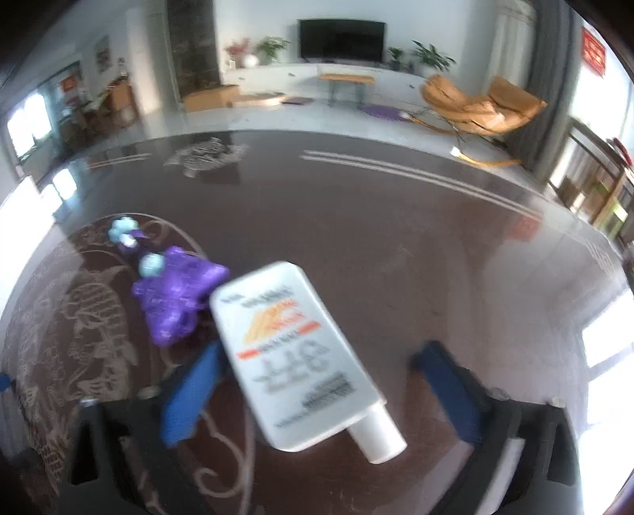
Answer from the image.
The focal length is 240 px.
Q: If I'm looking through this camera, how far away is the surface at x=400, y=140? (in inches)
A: 57.2
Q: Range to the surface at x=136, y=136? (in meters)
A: 1.997
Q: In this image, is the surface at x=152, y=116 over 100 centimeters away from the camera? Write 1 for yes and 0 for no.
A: 1
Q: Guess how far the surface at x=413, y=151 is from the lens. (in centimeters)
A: 24.7
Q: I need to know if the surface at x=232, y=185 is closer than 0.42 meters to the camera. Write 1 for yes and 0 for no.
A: 1
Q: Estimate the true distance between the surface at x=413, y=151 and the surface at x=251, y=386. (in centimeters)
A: 28.1
